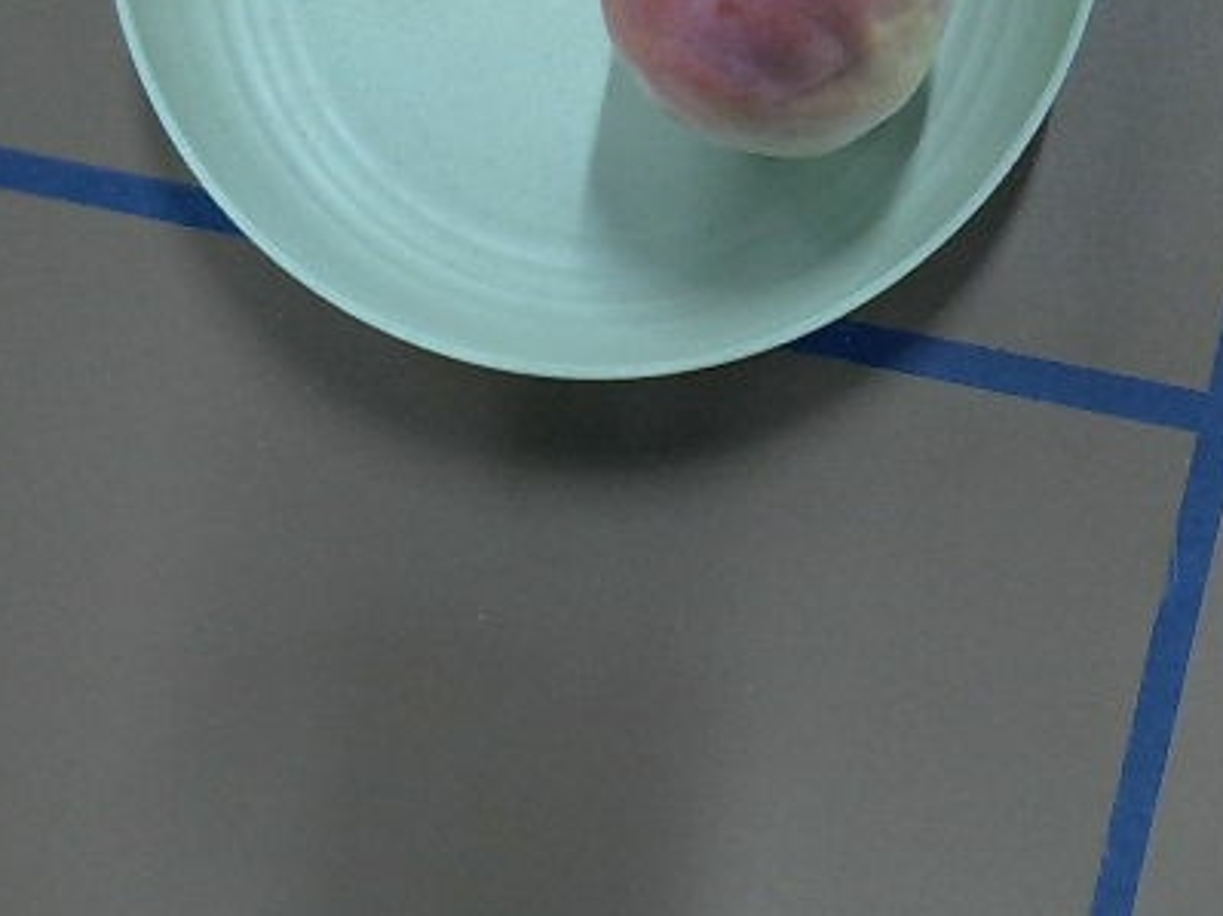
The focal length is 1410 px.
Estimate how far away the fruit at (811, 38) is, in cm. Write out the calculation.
Physical size ≈ 6.6 cm
Opposite edges: (614, 38), (939, 38)
Size in the image = 939 − 614 = 325 px
Distance from the camera = focal length × physical size / size in the image = 1410 × 6.6 / 325 = 28.6 cm
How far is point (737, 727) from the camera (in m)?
0.350
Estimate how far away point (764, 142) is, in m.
0.297
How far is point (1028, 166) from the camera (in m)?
0.344
